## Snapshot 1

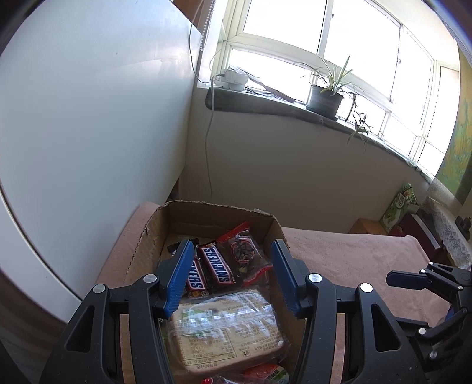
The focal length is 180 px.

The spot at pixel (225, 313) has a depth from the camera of 15.2 cm.
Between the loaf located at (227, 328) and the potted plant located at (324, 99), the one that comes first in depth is the loaf.
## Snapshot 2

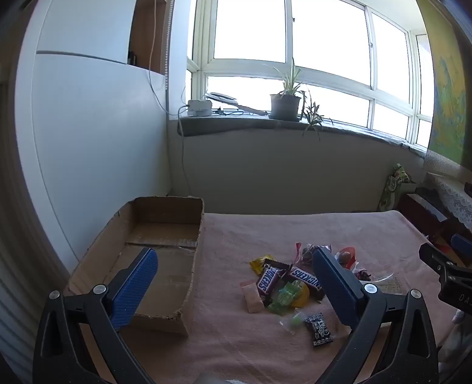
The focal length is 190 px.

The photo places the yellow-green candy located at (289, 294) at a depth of 22.5 cm.
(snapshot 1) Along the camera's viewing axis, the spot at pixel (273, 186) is 73.8 cm out.
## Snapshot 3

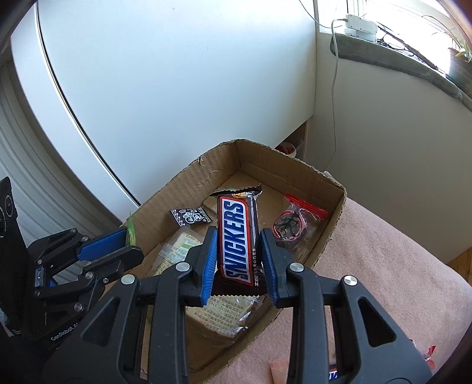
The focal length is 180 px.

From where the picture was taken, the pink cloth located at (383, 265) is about 15.0 cm away.
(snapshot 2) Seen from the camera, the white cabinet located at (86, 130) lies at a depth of 27.2 cm.
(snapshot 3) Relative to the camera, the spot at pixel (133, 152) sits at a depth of 22.2 cm.
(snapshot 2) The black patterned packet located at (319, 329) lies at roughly 17.1 cm from the camera.
